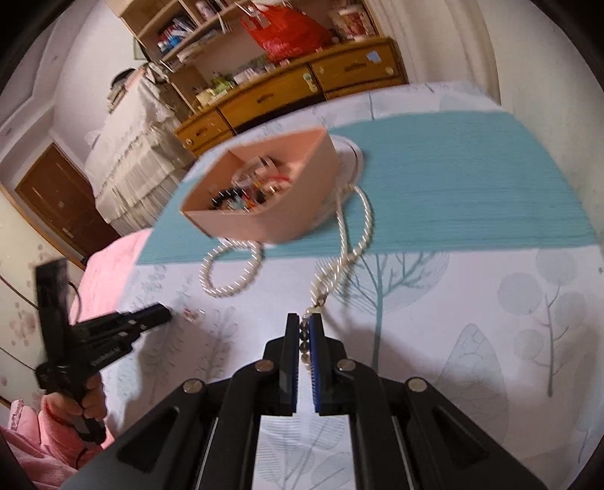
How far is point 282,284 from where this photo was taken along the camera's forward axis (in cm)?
18.5

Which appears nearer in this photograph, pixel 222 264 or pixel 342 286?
pixel 342 286

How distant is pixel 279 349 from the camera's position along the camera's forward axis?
94 mm

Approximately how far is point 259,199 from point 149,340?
218mm

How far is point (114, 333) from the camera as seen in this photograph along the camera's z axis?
153 millimetres

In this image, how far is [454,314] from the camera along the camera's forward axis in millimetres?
115

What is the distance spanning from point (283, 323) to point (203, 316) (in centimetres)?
9.2

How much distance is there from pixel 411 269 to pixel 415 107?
269mm

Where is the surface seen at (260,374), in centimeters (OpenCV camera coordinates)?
(-1.5, 4.1, 7.3)

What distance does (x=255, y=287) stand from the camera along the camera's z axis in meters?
0.196

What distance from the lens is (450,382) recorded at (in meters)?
0.095

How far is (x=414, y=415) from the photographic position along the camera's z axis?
49 millimetres

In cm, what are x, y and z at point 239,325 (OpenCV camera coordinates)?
(-5.3, 5.5, 18.1)

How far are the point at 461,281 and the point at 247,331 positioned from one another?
16.1cm

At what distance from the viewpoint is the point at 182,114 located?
110.3 centimetres

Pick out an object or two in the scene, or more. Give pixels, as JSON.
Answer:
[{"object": "long pearl necklace", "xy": [353, 230]}]

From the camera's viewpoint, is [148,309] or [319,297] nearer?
[319,297]

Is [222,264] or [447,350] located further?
[222,264]
